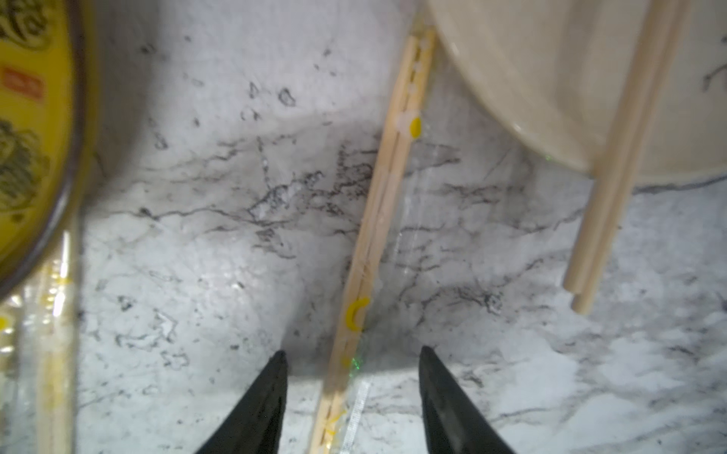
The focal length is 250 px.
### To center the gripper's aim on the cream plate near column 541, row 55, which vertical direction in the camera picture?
up

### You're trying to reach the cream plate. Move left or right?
right

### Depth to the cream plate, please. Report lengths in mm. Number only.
75

